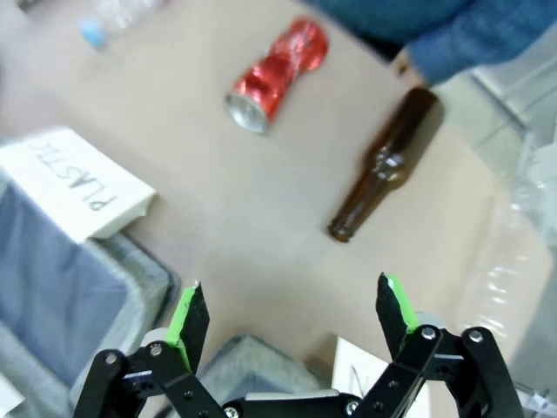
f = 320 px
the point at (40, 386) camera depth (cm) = 24.3
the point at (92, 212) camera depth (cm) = 21.4
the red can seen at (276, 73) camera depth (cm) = 28.8
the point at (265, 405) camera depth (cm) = 7.7
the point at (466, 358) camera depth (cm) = 8.4
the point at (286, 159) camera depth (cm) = 32.5
